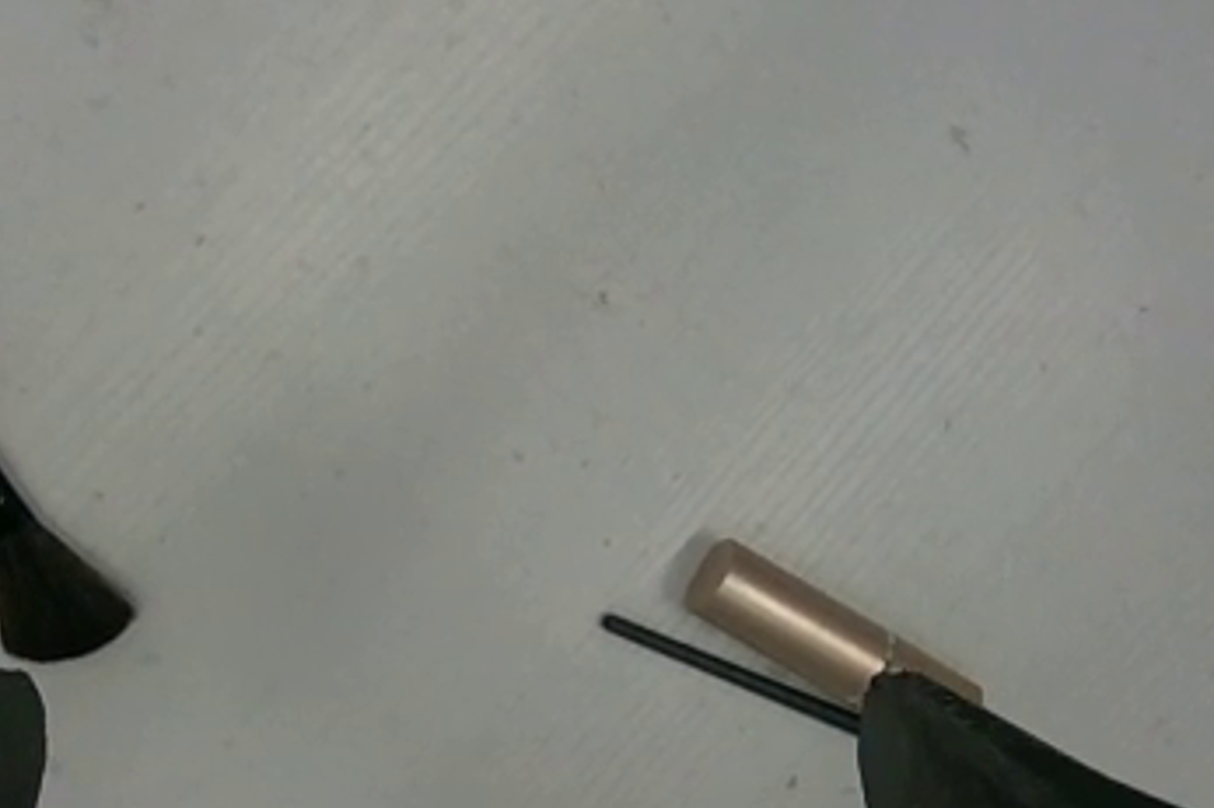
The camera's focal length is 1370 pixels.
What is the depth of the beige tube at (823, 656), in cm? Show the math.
Actual size ≈ 2.1 cm
Opposite edges: (808, 684), (852, 609)
Size in the image = sqrt((852 - 808)^2 + (684 - 609)^2) = 87 px
Depth = focal length * actual size / size in the image = 1370 * 2.1 / 87 = 33.1 cm
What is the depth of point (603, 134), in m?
0.330
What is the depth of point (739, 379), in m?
0.341
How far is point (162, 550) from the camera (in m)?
0.325
